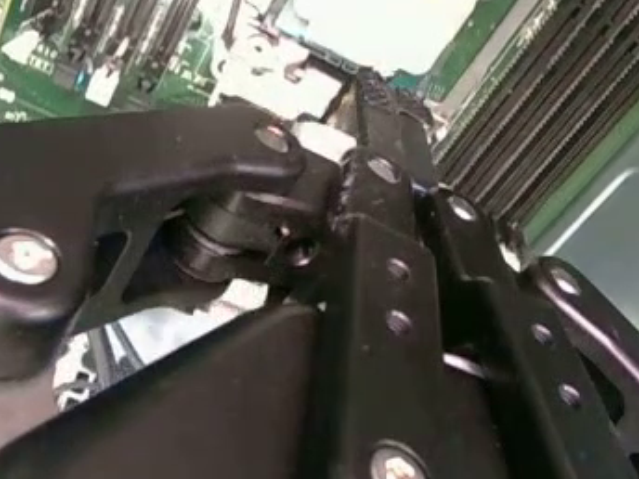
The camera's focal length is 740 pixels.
The surface at (498, 435) has a depth from the camera of 9 centimeters.
The surface at (233, 208) sits 11 centimeters from the camera.
The depth of the surface at (597, 349) exceeds that of the surface at (64, 316) by 4 centimeters.
Between the surface at (171, 368) and the surface at (548, 60), the lens is nearest to the surface at (171, 368).
The distance separating the surface at (548, 60) and the surface at (498, 435) is roughly 15 centimeters.
The depth at the surface at (43, 41) is 21 centimeters.
The direct distance between the surface at (233, 208) and the surface at (597, 349) works out to 6 centimeters.
In the real scene, the surface at (43, 41) and the surface at (171, 368) are separated by 17 centimeters, point to point.
